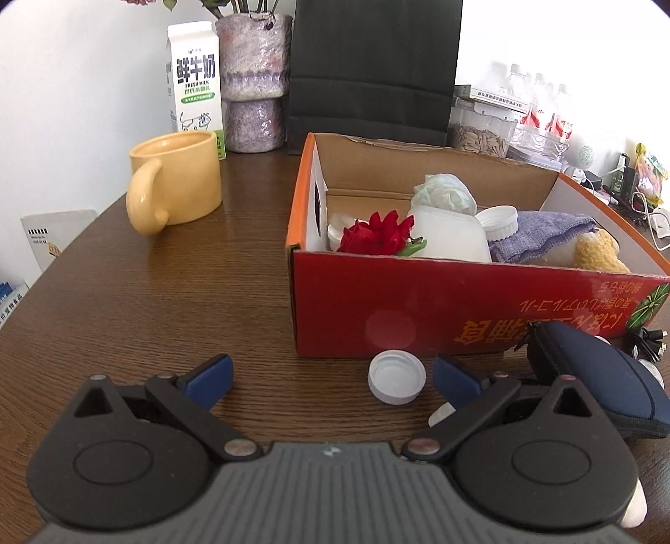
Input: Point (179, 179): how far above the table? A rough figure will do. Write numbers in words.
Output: five centimetres
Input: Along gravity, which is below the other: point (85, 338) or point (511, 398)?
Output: point (85, 338)
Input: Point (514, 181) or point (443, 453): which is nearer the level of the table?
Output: point (514, 181)
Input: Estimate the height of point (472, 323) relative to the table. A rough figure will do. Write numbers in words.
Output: three centimetres
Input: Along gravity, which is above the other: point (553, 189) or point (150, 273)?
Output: point (553, 189)
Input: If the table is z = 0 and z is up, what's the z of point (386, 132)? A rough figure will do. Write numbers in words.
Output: five centimetres
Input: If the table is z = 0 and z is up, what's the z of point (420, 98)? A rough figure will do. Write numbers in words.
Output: eleven centimetres
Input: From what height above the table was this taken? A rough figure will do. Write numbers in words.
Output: fourteen centimetres
